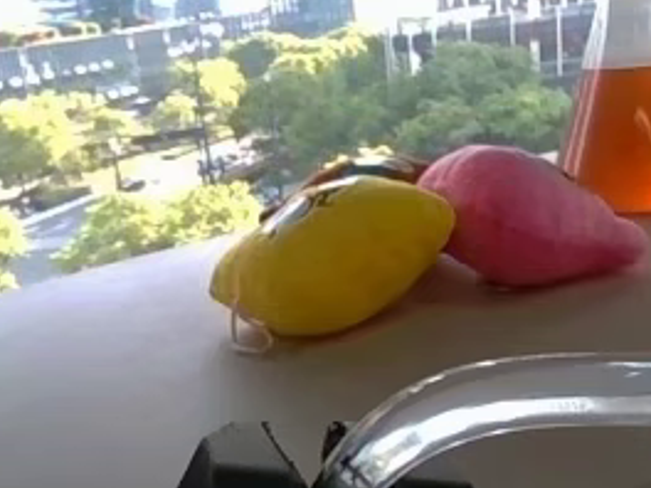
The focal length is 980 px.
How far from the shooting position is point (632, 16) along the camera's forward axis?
0.48m

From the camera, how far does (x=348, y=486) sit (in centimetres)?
8.1

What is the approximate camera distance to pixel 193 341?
16.47 inches

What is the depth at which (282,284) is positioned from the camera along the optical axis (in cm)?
40.0

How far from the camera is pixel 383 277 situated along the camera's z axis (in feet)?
1.35

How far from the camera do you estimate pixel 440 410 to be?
0.09 meters

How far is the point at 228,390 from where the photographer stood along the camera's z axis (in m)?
0.36

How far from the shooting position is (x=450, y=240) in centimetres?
43.7
